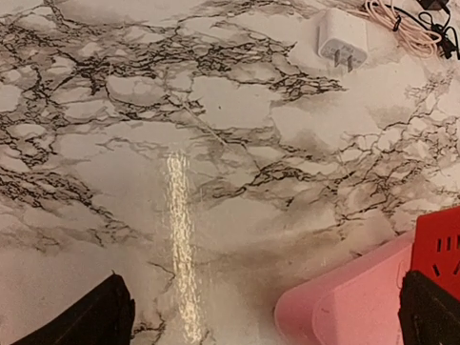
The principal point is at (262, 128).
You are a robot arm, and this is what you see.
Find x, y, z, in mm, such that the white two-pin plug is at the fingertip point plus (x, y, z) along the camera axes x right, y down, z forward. (64, -124, 158)
